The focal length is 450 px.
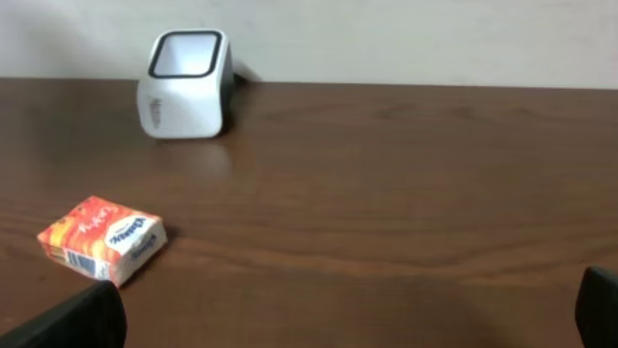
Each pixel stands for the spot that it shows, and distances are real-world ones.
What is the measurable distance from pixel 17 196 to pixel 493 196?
0.427 metres

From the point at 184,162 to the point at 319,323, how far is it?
0.778ft

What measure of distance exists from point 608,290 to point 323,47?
531 mm

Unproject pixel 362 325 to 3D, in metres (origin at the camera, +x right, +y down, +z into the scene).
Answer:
(0.034, 0.095, 0.285)

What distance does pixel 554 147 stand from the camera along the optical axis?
43.8 cm

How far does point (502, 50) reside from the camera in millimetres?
540

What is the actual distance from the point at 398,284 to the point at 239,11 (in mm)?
411

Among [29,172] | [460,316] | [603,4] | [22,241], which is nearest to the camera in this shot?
[460,316]

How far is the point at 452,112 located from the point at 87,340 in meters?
0.486

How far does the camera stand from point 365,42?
56.3cm

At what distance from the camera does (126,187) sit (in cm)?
42.6

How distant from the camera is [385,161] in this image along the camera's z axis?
0.438 meters

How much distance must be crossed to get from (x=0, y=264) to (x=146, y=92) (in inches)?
7.85

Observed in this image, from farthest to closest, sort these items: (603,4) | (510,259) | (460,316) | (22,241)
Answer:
(603,4), (22,241), (510,259), (460,316)

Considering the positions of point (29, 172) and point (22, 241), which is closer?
point (22, 241)

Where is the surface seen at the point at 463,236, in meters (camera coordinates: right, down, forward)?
(0.120, 0.048, 0.343)

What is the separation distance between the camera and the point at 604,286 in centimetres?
8.2

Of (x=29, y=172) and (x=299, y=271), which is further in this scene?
(x=29, y=172)

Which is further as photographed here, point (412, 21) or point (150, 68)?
point (412, 21)

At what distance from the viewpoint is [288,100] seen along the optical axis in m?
0.561

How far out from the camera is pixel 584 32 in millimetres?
511

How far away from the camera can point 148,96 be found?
0.468 m

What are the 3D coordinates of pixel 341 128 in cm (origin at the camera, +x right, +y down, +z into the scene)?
(3.7, -5.1, 49.6)
